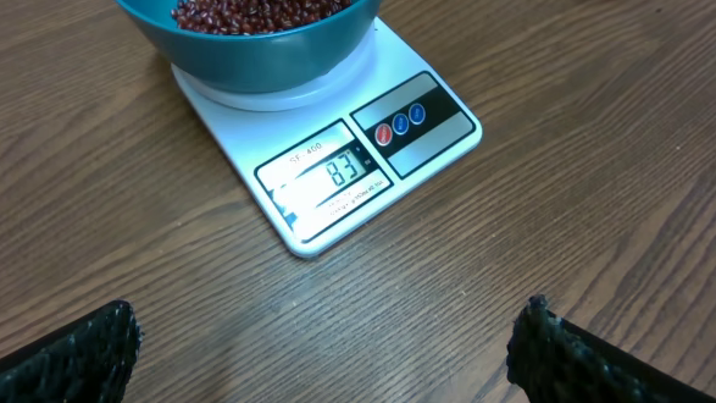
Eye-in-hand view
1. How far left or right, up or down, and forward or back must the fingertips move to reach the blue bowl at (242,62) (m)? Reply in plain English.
To get to the blue bowl: 0.043 m to the left, 0.040 m up and 0.128 m forward.
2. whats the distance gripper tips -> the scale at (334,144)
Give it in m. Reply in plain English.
About 0.165 m from the scale.
